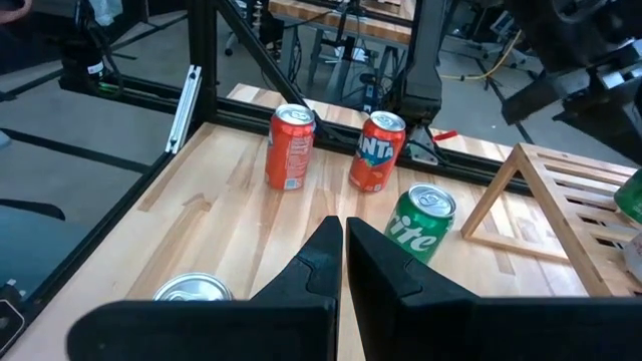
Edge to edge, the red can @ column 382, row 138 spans 2.3 inches.
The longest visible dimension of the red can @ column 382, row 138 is 5.1 inches.
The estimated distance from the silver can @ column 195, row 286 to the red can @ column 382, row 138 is 12.9 inches.
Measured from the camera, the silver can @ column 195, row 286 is 9.3 inches away.
